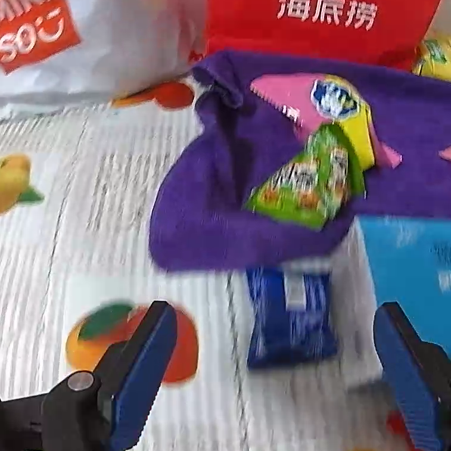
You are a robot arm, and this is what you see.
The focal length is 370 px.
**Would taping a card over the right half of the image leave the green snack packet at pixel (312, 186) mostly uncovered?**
no

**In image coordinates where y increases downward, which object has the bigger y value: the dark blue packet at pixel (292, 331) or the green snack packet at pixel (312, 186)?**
the dark blue packet

